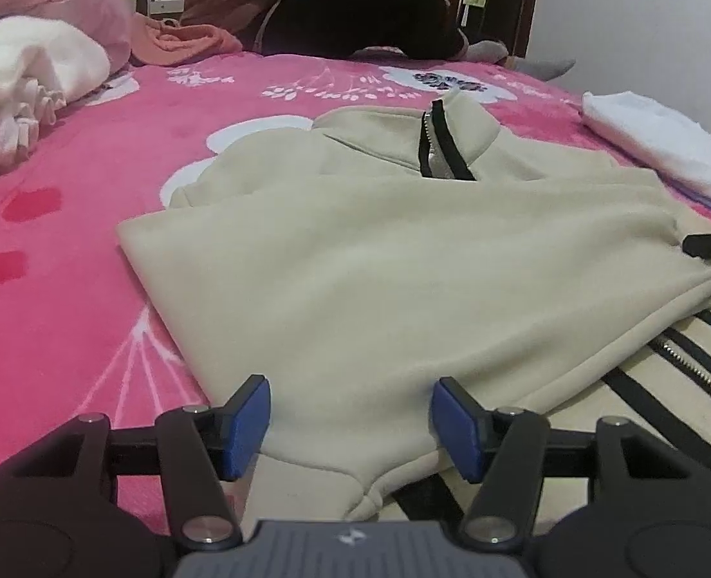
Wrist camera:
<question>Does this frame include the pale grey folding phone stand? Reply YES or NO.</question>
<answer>NO</answer>
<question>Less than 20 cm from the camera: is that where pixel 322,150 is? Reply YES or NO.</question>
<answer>NO</answer>
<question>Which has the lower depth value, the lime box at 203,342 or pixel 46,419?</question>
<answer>Not found</answer>
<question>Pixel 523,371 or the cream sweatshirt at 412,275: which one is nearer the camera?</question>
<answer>pixel 523,371</answer>
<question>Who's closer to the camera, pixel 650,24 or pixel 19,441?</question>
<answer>pixel 19,441</answer>
